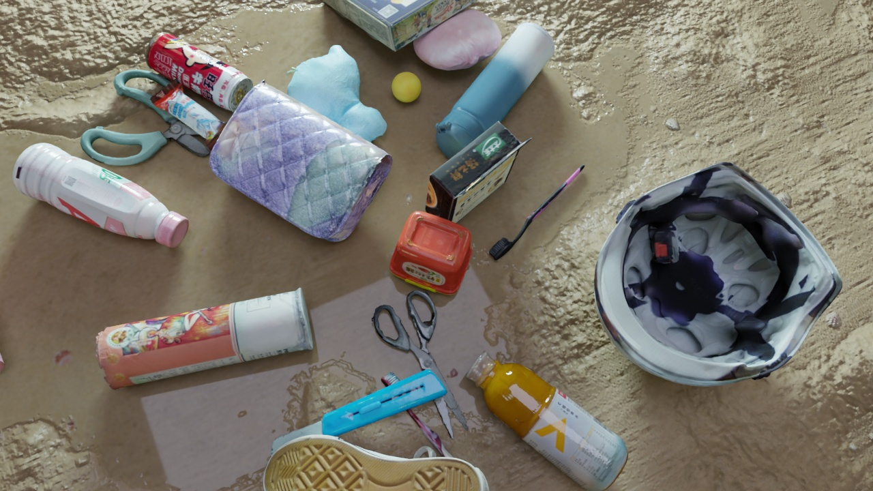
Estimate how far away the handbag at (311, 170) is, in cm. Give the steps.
Edge pixels: (227, 121), (368, 206)
Physical size ≈ 20.3 cm
Size in pixels = √((368 − 227)² + (206 − 121)²) = 165 px
Focal length ≈ 630 px
Distance from the camera = focal length × physical size / size in pixels = 630 × 20.3 / 165 = 77.5 cm
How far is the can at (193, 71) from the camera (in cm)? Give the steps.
Edge pixels: (149, 44), (244, 96)
Physical size ≈ 14.3 cm
Size in pixels = √((244 − 149)² + (96 − 44)²) = 108 px
Distance from the camera = focal length × physical size / size in pixels = 630 × 14.3 / 108 = 83.4 cm
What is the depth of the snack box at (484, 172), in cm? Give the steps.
Edge pixels: (426, 212), (515, 137)
Physical size ≈ 14.1 cm
Size in pixels = √((515 − 426)² + (212 − 137)²) = 116 px
Distance from the camera = focal length × physical size / size in pixels = 630 × 14.1 / 116 = 76.6 cm
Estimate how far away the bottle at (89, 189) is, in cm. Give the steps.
Edge pixels: (16, 160), (184, 235)
Physical size ≈ 21.9 cm
Size in pixels = √((184 − 16)² + (235 − 160)²) = 184 px
Distance from the camera = focal length × physical size / size in pixels = 630 × 21.9 / 184 = 75.0 cm
